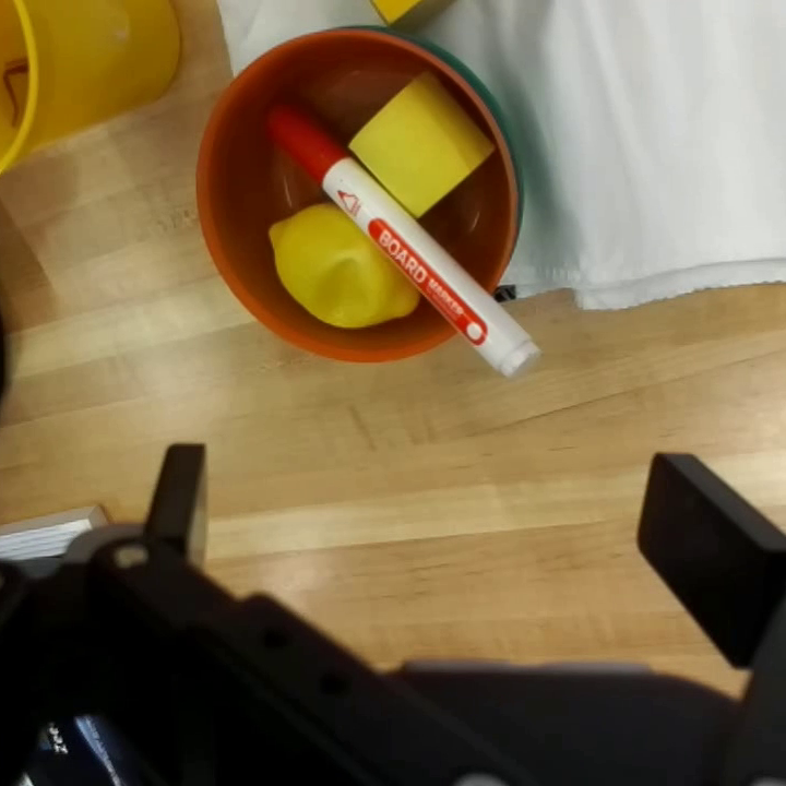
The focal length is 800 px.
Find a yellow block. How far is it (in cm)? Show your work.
Pixel: (421, 144)
Endpoints: (385, 104), (457, 185)
Apparent size = √((457 - 385)² + (185 - 104)²) = 108 px
Real size ≈ 3.6 cm
Distance from the camera = focal length · real size / apparent size = 800 · 3.6 / 108 = 26.7 cm
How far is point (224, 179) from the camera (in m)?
0.311
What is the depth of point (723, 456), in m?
0.343
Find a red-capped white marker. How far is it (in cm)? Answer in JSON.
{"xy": [404, 245], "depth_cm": 27.7}
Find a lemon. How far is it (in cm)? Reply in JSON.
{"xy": [338, 270], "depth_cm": 29.7}
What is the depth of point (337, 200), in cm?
29.4
